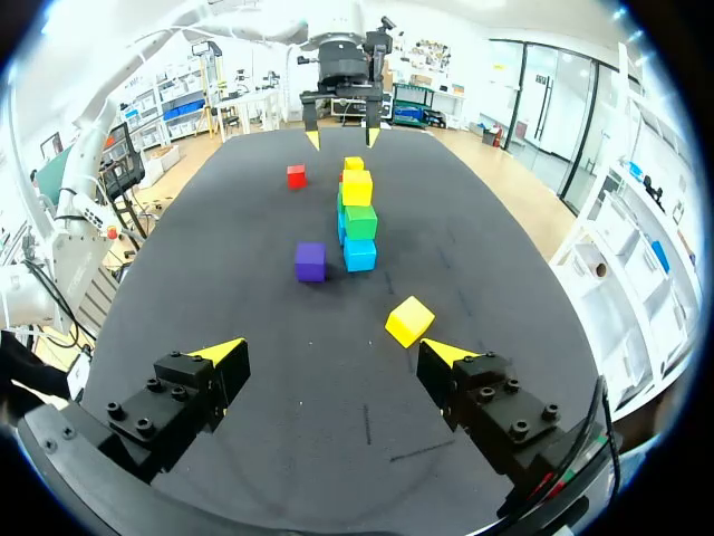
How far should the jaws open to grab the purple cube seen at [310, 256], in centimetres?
about 3.1 cm

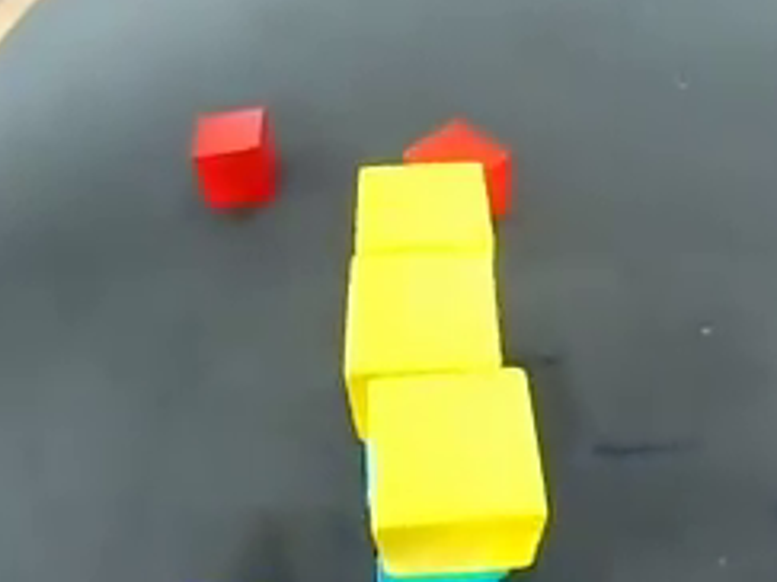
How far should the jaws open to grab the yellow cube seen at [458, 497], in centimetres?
about 2.9 cm

